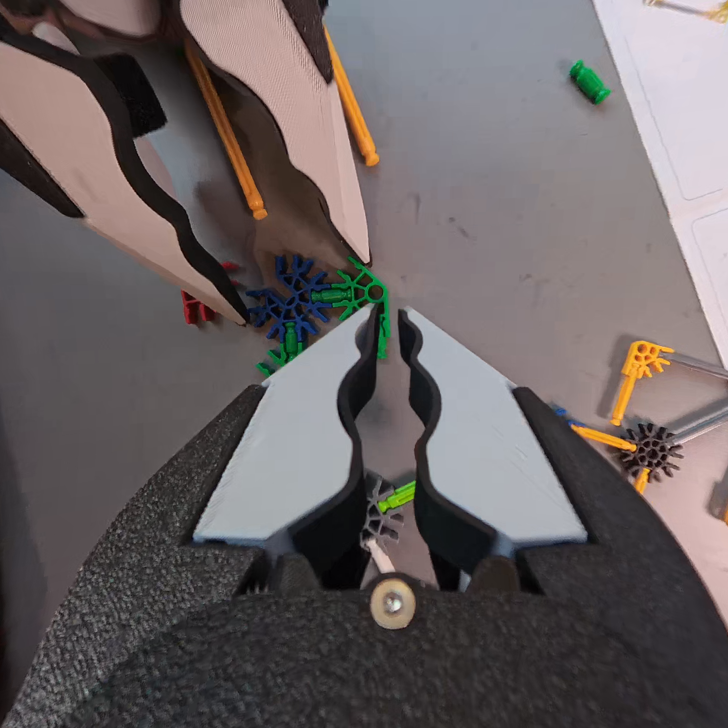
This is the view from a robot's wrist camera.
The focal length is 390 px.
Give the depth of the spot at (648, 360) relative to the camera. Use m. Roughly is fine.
I'd say 0.15 m.
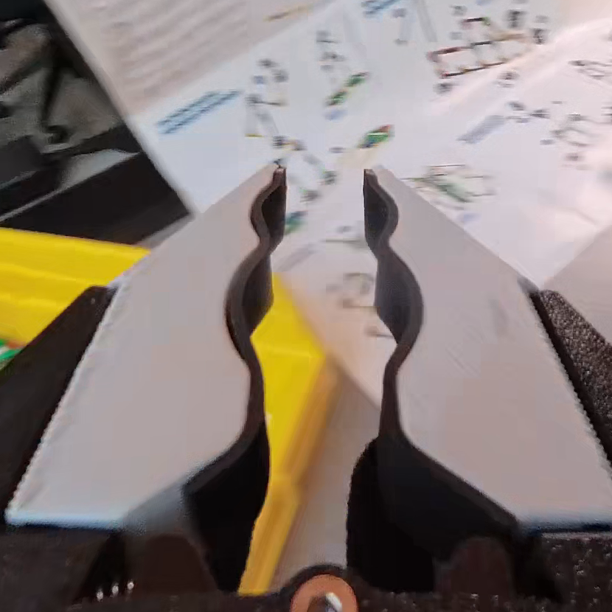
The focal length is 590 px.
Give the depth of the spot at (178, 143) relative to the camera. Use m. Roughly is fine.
I'd say 0.43 m.
